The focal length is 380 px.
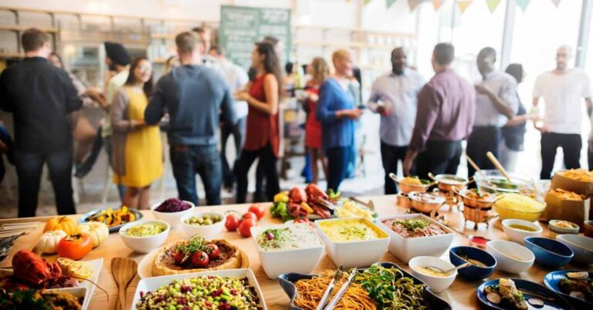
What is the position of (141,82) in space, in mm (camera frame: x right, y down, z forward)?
(-1346, -635, 3320)

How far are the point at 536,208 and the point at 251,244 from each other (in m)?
1.30

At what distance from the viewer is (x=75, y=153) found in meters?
3.47

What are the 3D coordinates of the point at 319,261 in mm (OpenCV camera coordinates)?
(80, 376, 1342)

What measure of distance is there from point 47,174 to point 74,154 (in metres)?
0.30

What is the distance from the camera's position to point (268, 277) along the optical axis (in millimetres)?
1265

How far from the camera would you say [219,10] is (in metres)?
4.27

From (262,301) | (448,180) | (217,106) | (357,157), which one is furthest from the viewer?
(357,157)

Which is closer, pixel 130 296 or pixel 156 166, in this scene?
pixel 130 296

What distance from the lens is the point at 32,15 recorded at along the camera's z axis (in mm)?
3352

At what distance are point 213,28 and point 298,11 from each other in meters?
1.07

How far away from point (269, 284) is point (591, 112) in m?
3.09

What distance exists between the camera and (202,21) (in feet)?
14.1

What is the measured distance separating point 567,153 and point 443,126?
100cm

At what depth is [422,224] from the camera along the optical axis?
1.46 m

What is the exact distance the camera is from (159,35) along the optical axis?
13.5 ft

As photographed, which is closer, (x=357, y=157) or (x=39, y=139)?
(x=39, y=139)

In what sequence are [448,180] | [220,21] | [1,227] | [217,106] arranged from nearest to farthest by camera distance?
[1,227] → [448,180] → [217,106] → [220,21]

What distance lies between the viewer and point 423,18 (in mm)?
4242

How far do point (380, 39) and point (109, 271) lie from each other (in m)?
4.40

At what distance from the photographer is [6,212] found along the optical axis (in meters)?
3.18

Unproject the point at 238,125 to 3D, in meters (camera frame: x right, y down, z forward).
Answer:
(-0.65, -0.33, 4.27)

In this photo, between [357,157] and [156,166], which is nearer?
[156,166]
